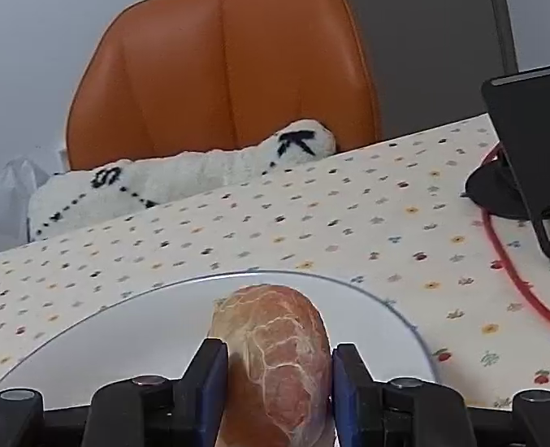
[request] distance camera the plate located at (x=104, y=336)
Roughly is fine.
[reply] 29 cm
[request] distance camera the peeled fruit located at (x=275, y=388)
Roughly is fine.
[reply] 13 cm
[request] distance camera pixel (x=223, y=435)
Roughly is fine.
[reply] 13 cm
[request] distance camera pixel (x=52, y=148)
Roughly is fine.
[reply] 177 cm
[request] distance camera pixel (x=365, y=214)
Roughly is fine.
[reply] 40 cm
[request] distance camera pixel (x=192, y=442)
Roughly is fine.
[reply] 10 cm
